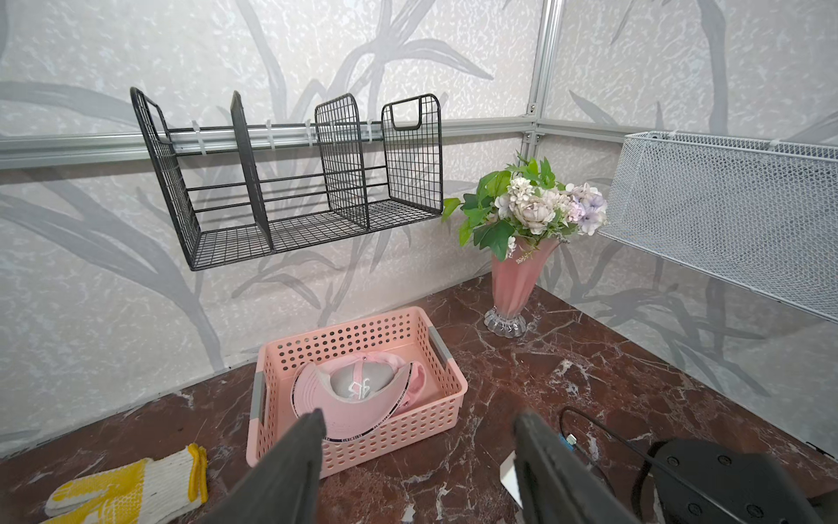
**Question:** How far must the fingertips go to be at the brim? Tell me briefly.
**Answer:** The brim is located 34.6cm from the end effector's fingertips.

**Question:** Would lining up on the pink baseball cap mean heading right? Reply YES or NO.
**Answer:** NO.

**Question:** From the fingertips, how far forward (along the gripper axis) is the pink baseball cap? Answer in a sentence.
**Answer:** The pink baseball cap lies ahead of the gripper tips, along the gripper axis, by 27.5cm.

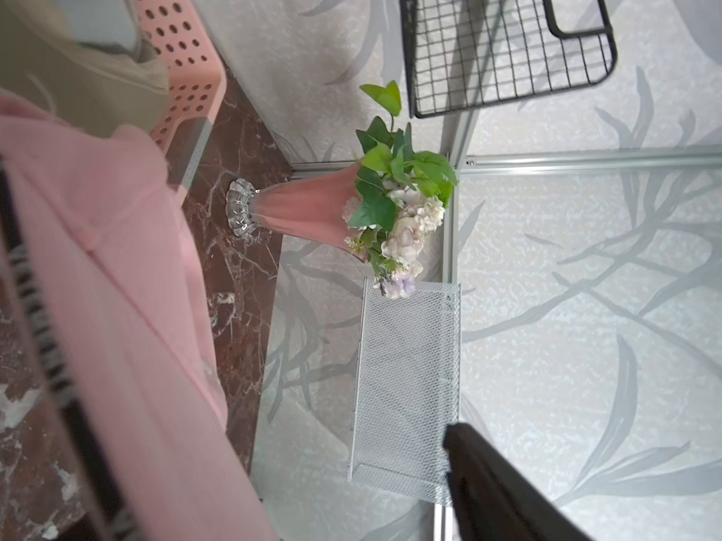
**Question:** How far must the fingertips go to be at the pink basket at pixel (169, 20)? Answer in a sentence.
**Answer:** The pink basket is located 37.1cm from the end effector's fingertips.

